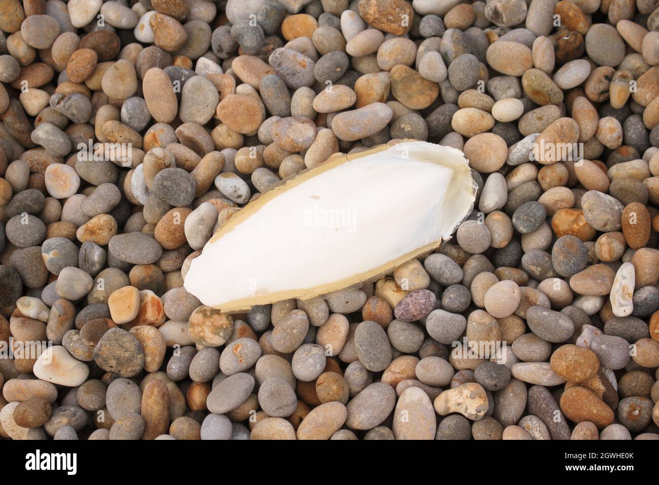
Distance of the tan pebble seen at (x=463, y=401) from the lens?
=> About 0.431 m.
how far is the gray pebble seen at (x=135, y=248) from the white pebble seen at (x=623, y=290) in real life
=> About 0.261 m.
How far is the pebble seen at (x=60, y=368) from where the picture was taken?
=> About 0.456 m.
